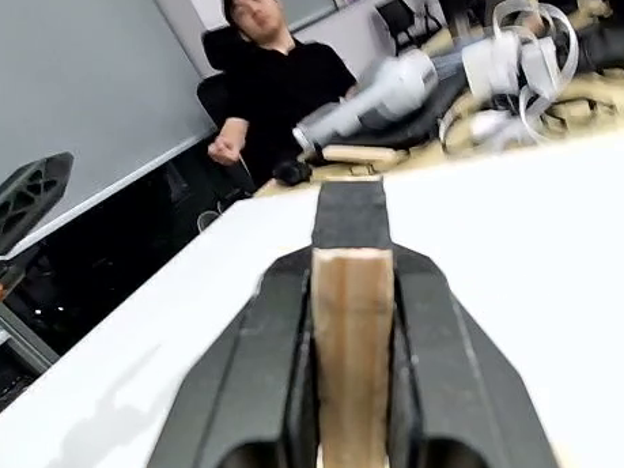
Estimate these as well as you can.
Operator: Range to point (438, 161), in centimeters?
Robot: It's roughly 58.5 centimeters from the lens.
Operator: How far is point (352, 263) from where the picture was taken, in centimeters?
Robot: It's about 6.5 centimeters away.
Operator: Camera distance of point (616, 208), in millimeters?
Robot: Somewhere near 327 millimeters.
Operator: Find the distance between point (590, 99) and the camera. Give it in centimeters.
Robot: Estimated at 48.5 centimeters.
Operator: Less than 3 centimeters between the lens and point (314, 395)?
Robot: Nope
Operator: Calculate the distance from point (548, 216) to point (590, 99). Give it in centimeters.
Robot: Close to 23.8 centimeters.
